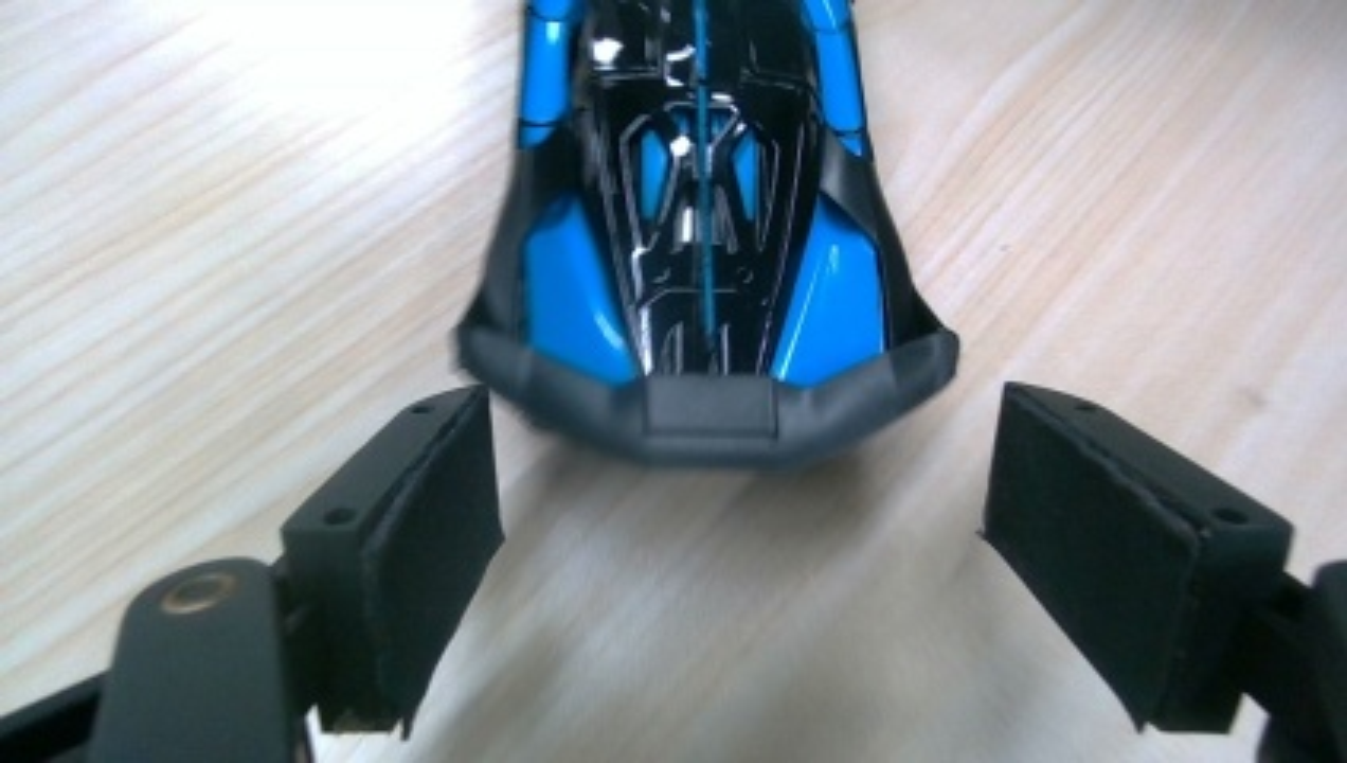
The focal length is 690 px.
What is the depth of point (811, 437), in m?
0.092
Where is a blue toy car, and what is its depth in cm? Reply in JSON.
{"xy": [700, 325], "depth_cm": 10.1}
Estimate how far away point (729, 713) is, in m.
0.106
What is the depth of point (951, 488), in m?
0.121
